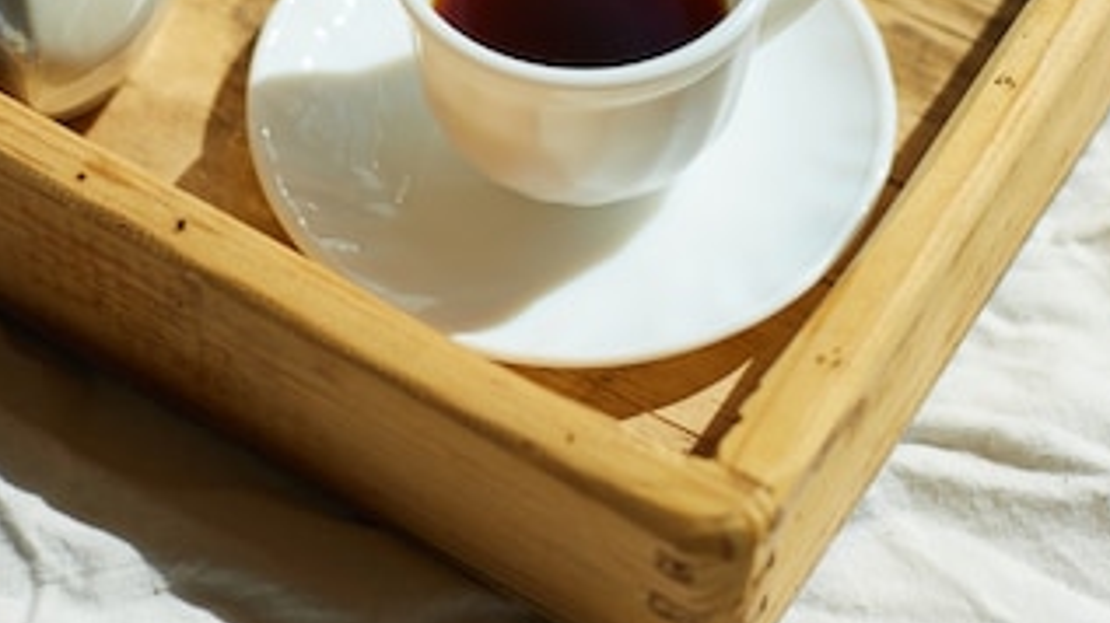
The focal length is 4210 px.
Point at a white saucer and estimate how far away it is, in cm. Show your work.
Position in the image: (558, 257)
Edge pixels: (250, 145), (859, 222)
Span in the image = sqrt((859 - 250)**2 + (222 - 145)**2) = 614 px
True span ~ 13.3 cm
Distance = focal length * true span / span in the image = 4210 * 13.3 / 614 = 91.2 cm
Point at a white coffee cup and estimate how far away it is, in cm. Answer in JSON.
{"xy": [628, 92], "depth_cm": 86.2}
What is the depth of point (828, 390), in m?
0.833
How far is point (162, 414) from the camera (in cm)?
93.5
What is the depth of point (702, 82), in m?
0.872
